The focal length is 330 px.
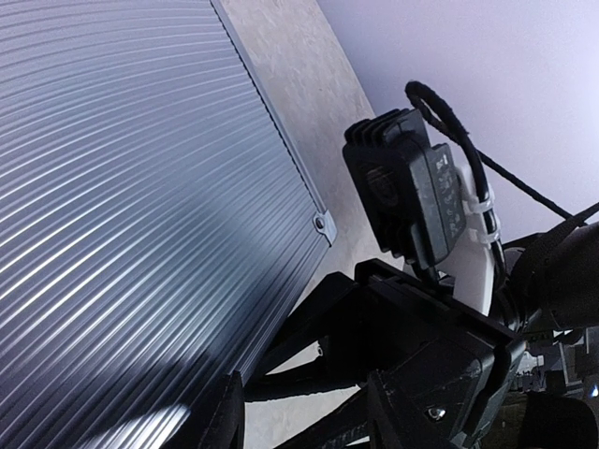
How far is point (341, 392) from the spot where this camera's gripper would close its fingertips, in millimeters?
194

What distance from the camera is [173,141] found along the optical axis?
4.25 inches

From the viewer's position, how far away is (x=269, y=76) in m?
0.287

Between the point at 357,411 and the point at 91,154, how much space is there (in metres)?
0.112

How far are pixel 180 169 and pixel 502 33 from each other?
0.604 metres

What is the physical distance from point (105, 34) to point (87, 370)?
103mm

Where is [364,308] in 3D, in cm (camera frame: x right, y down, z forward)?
(3.0, 3.9, 15.0)

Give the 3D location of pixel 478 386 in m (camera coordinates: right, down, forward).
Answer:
(0.065, 0.059, 0.098)

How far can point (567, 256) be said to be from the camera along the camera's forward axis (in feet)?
0.440

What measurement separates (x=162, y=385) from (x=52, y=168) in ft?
0.213

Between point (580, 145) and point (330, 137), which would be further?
point (580, 145)

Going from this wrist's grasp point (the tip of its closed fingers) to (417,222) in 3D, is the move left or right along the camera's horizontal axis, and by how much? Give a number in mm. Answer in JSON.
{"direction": "right", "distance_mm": 37}

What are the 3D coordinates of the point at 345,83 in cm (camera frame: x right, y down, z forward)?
(6.8, -21.3, 46.6)

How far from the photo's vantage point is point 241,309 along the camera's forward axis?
11.3 cm

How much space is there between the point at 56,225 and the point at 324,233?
0.132m

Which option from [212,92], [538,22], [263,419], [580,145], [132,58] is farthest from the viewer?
[580,145]

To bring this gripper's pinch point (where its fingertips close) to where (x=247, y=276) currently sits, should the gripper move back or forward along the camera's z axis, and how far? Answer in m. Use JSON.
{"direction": "forward", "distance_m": 0.026}

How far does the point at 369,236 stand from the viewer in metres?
0.386

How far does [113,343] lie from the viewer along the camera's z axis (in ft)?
0.235

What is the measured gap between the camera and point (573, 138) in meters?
0.462

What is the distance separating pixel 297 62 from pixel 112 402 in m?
0.366

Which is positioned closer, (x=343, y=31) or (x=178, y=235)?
(x=178, y=235)

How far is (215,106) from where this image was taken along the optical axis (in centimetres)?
12.9

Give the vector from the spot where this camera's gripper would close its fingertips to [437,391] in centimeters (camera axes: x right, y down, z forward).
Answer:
(4.4, 0.4, 0.0)

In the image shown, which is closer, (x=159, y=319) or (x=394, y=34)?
(x=159, y=319)

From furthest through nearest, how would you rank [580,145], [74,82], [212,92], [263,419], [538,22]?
[580,145] → [538,22] → [263,419] → [212,92] → [74,82]

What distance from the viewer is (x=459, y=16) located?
0.455 metres
